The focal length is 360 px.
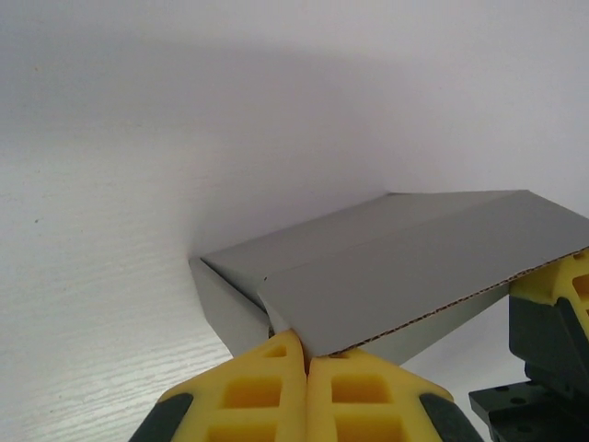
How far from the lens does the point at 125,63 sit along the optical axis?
6.95 inches

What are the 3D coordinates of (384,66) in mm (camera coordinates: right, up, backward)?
(66, 109, -254)

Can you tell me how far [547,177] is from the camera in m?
0.370

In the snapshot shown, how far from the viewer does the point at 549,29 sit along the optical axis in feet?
1.138

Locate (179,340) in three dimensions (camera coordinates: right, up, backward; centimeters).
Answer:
(-6.3, -6.7, -20.2)

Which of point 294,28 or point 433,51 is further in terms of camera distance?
point 433,51

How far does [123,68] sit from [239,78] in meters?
0.061

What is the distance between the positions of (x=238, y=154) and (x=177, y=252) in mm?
66

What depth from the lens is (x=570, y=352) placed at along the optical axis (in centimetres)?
12.5

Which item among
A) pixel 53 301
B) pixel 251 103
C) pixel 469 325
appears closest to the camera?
pixel 53 301

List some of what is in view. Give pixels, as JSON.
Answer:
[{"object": "paper box", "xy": [406, 268]}]

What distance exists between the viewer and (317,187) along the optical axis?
237mm

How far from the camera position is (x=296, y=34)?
21.9 cm

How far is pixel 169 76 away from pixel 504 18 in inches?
11.74

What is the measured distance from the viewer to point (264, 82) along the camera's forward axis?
0.212 meters

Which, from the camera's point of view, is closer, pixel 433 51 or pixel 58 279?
pixel 58 279

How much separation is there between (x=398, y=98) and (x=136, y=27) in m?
0.177

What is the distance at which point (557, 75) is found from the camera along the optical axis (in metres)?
0.362
